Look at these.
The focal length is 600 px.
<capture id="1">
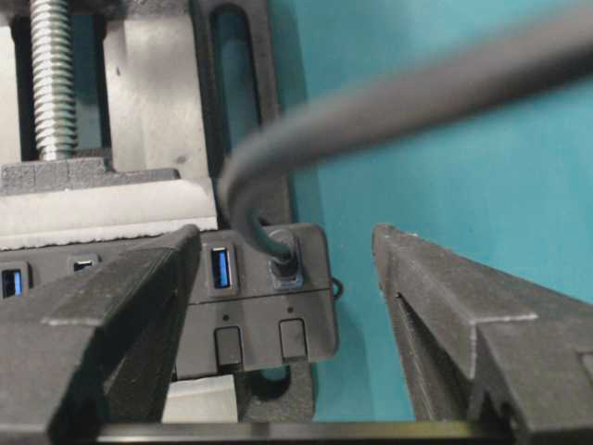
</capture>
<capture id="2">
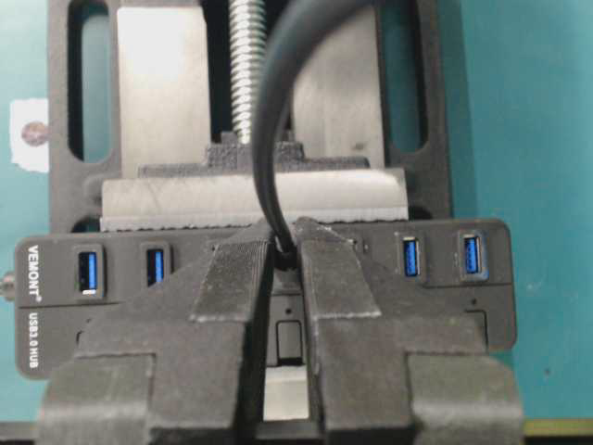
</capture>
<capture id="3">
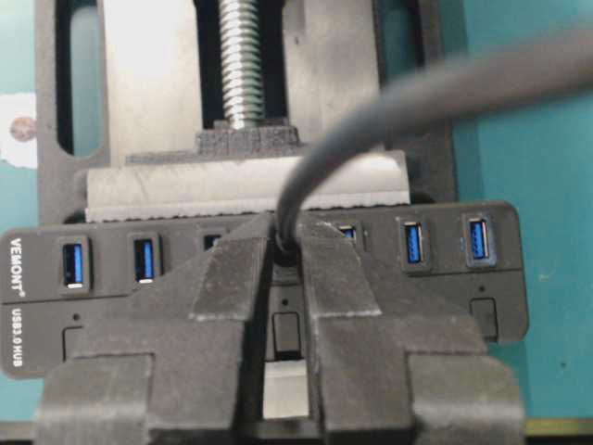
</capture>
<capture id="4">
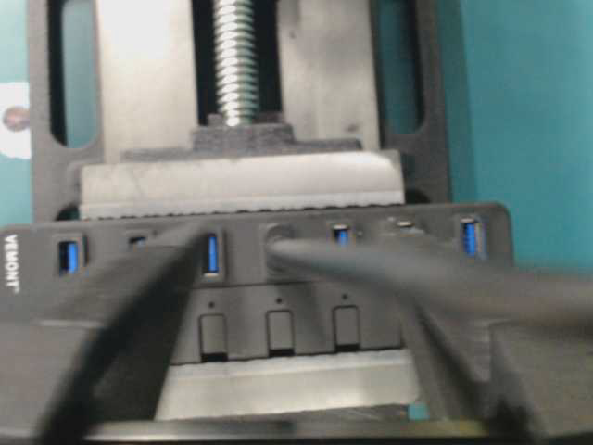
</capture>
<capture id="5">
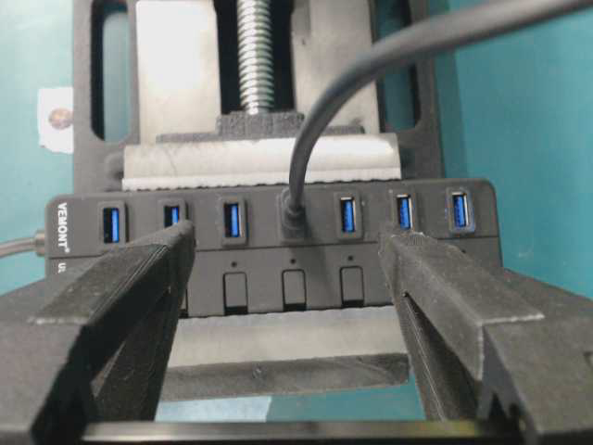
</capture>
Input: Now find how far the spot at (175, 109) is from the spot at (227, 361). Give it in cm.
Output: It comes to 10.3 cm.
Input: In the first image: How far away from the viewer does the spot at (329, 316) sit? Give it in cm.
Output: Around 19.2 cm.
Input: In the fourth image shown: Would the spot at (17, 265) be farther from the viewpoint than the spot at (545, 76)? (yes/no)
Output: No.
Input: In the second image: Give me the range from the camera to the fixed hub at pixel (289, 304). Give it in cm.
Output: It's roughly 19.4 cm from the lens.
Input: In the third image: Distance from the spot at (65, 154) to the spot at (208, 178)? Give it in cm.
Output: Roughly 7.4 cm in a straight line.
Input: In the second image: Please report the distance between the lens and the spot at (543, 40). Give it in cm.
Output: Around 26.8 cm.
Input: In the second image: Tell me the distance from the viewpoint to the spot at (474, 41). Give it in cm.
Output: Maybe 26.6 cm.
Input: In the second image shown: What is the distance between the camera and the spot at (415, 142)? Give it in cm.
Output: I'd say 26.1 cm.
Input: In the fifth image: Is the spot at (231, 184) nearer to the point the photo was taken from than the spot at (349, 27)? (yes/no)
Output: Yes.
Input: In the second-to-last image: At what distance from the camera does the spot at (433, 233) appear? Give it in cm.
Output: Depth: 19.4 cm.
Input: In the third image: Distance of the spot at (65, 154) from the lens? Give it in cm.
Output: It's roughly 22.8 cm from the lens.
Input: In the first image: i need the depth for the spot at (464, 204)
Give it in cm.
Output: It's 26.4 cm away.
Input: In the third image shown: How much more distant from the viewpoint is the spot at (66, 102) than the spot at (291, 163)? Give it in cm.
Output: It's 4.9 cm farther away.
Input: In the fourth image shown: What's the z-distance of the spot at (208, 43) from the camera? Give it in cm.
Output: Somewhere near 23.1 cm.
